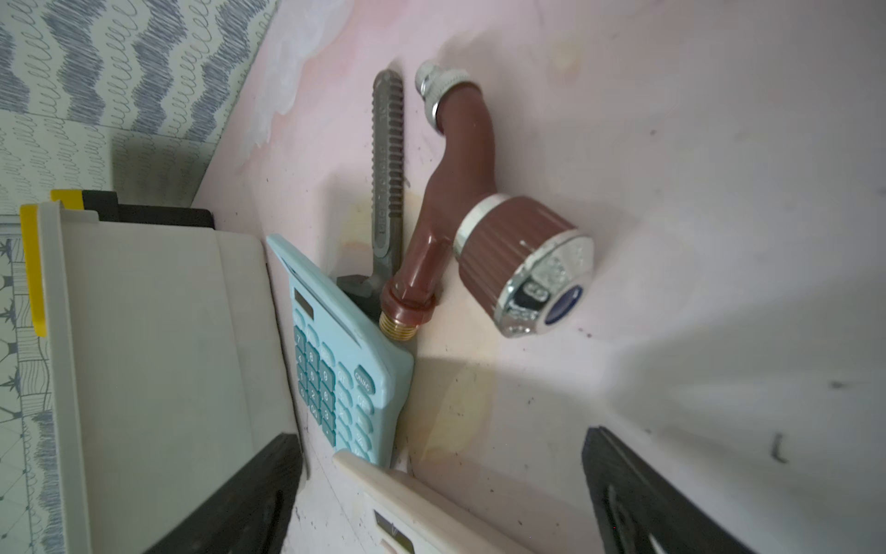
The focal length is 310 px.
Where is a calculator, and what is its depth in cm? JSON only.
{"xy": [352, 368], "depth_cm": 17.7}
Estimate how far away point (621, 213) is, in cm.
9.9
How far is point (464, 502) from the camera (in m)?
0.16
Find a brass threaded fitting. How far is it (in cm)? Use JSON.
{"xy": [398, 331], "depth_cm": 15.2}
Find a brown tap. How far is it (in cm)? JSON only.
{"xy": [524, 255], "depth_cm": 8.4}
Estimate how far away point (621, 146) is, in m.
0.10
